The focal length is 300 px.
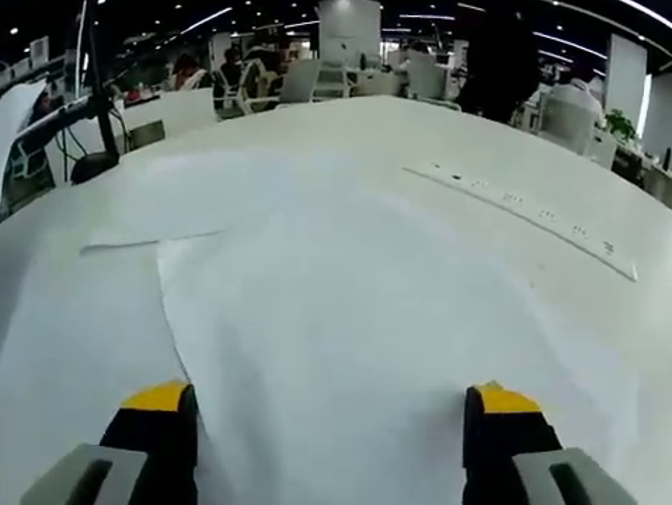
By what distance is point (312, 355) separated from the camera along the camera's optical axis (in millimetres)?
132

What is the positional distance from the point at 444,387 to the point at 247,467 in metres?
0.09

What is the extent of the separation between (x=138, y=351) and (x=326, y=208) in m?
0.18

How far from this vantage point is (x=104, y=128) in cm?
57.2

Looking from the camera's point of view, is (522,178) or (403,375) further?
(522,178)

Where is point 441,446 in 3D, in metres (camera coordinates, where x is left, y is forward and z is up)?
(-0.043, 0.095, -0.078)

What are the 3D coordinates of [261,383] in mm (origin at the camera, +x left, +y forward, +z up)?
(33, 119, -58)

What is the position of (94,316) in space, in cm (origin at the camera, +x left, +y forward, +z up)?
(15.5, 14.0, -4.1)

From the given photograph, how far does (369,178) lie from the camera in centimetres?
29.6

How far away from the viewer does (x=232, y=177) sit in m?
0.30

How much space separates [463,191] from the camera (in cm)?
28.2

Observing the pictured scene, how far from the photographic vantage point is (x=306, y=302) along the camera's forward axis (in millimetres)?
159

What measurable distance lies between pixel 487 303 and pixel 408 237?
0.08m

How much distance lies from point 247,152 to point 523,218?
1.133 ft

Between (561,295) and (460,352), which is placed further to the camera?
(561,295)

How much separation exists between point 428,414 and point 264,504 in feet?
0.25

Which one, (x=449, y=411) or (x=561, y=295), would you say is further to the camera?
(x=561, y=295)

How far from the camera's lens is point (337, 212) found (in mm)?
238

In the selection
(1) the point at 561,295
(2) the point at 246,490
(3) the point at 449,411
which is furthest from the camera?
(1) the point at 561,295

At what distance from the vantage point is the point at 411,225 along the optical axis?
0.739ft

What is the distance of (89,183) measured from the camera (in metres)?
0.34

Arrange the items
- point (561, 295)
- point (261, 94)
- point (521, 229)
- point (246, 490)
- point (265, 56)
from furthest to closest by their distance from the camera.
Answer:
1. point (265, 56)
2. point (261, 94)
3. point (521, 229)
4. point (561, 295)
5. point (246, 490)

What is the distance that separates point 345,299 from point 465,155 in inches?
13.28
